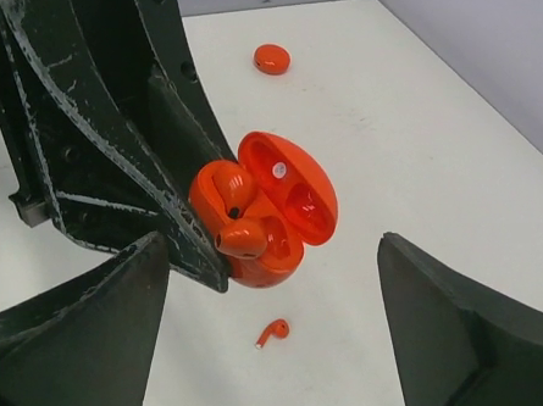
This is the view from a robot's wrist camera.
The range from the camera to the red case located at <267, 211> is 17 centimeters.
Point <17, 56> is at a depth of 16 centimeters.
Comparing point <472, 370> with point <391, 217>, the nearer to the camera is point <472, 370>.
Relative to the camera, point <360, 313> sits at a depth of 44 centimeters.
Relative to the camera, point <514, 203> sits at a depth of 57 centimeters.
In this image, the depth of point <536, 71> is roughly 64 centimeters.
